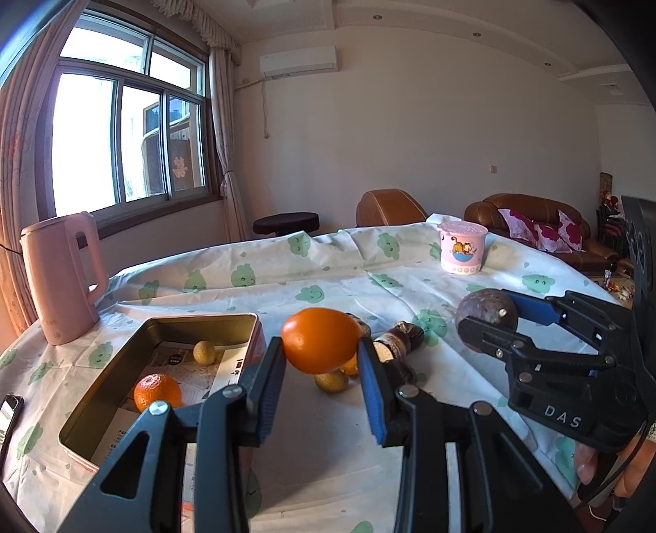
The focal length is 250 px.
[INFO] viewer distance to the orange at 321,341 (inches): 4.2
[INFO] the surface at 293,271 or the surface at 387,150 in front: surface at 293,271
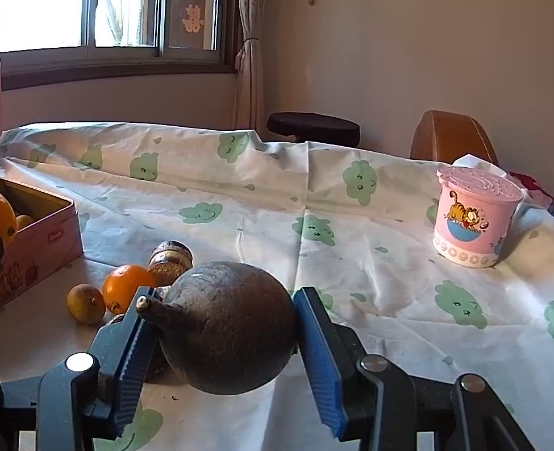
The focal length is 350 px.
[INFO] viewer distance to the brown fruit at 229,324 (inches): 3.8
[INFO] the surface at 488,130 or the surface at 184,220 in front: surface at 184,220
